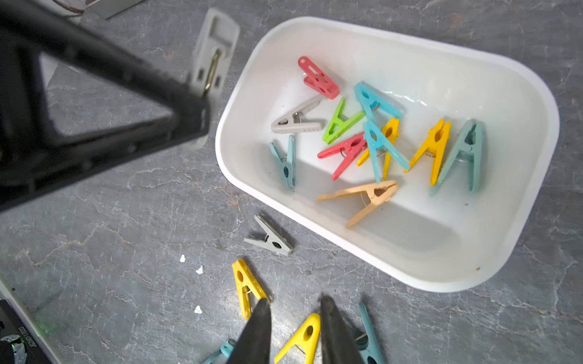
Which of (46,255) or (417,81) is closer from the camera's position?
(417,81)

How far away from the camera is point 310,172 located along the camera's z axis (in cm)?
25.9

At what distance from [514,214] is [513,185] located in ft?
0.10

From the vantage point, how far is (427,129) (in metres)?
0.23

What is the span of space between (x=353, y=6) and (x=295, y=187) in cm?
21.7

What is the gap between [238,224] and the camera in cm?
27.9

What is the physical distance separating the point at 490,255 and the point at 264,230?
0.19m

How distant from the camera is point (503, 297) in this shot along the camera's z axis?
0.19 m

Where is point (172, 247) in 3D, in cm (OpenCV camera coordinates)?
(-15.2, 7.9, 30.2)

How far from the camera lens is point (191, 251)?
29.3 centimetres

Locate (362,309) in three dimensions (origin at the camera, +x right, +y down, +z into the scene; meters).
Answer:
(0.064, 0.107, 0.213)

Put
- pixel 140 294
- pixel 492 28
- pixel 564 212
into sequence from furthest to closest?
pixel 140 294
pixel 492 28
pixel 564 212

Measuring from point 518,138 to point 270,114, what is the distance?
22.4 centimetres

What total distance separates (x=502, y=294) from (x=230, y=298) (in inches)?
9.97

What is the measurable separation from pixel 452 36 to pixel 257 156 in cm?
23.4

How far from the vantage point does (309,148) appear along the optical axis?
0.27m

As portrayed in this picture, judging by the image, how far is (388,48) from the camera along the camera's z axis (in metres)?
0.20

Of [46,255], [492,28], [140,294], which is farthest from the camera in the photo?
[46,255]

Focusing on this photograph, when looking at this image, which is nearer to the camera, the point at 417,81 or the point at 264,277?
the point at 417,81

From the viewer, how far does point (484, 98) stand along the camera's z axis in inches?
7.54

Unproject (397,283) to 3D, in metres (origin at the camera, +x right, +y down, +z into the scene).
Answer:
(0.097, 0.086, 0.217)

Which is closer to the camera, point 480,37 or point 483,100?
point 483,100

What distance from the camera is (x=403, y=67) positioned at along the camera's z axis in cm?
20.9
